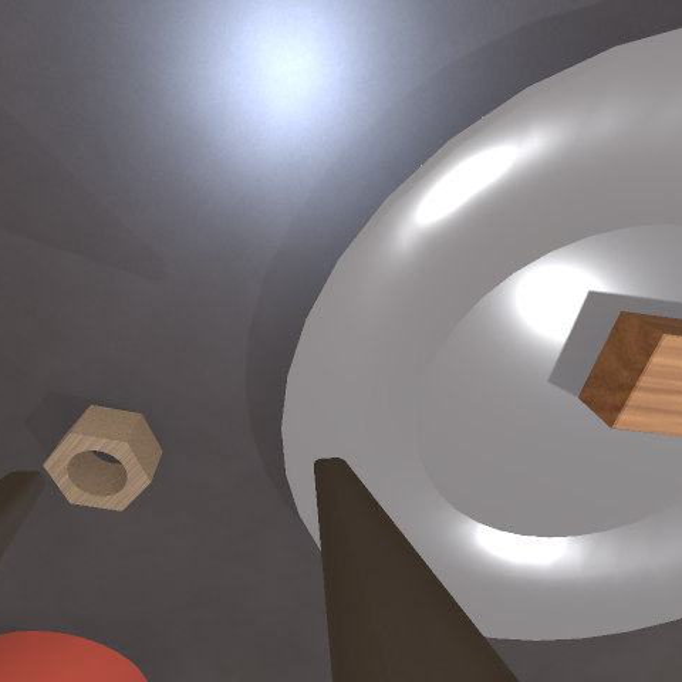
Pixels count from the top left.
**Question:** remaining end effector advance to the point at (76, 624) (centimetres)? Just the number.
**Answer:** 6.5

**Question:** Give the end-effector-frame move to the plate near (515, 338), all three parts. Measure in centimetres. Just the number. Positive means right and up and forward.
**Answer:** (9.9, 0.4, 5.9)

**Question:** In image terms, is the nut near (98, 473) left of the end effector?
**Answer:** yes

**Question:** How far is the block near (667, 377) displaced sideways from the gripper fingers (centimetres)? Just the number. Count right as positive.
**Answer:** 13.6

